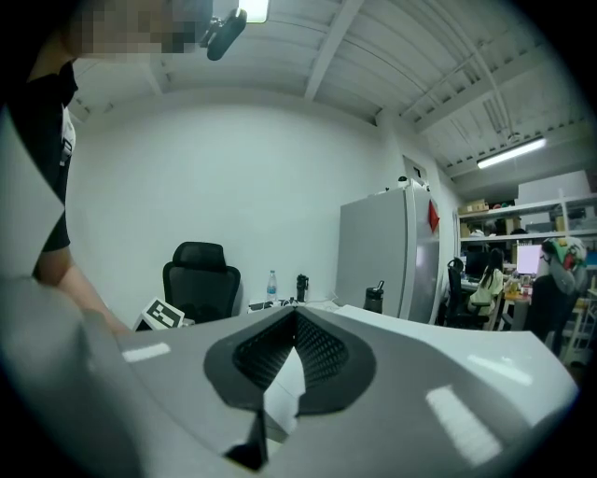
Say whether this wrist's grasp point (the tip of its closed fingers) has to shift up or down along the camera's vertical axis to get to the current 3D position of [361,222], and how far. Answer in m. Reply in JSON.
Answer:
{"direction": "up", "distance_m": 0.146}

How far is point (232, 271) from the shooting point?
875 millimetres

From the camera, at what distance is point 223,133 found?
3.090ft

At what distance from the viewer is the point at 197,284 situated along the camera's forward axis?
0.78m

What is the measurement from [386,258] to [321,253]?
513 millimetres

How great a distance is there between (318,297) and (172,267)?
3.568ft

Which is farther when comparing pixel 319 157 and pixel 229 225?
pixel 319 157

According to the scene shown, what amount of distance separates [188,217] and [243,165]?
1.857ft

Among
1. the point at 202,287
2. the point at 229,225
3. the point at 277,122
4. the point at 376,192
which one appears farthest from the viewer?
the point at 376,192

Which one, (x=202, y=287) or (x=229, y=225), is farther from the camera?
(x=229, y=225)

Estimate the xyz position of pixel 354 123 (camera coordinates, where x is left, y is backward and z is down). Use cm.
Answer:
(-65.5, -127.8, -129.2)

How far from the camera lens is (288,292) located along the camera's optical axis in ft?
3.34

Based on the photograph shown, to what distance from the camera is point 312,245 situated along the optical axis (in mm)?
1080

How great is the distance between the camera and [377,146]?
1.33 m

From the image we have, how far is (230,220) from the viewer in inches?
37.08

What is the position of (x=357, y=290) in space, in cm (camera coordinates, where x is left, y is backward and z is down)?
(-38.3, -82.1, 33.9)

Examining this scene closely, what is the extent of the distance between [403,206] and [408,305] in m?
0.47

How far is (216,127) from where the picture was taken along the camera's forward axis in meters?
0.93

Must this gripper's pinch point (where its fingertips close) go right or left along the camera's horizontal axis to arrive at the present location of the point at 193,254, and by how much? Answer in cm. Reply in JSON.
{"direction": "left", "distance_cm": 66.6}

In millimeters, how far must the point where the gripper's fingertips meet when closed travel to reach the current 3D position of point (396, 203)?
769

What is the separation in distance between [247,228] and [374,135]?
1753 mm

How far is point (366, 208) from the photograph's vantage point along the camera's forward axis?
818 mm

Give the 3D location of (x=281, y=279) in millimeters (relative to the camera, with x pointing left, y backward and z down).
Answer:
(119, -1009, 312)

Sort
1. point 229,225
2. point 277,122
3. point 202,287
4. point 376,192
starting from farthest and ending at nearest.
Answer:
1. point 376,192
2. point 277,122
3. point 229,225
4. point 202,287

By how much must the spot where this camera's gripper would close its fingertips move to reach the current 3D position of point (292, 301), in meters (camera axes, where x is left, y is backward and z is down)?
(0.028, -0.852, 0.405)

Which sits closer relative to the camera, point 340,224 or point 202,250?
point 202,250

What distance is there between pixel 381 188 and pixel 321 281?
3.698 feet
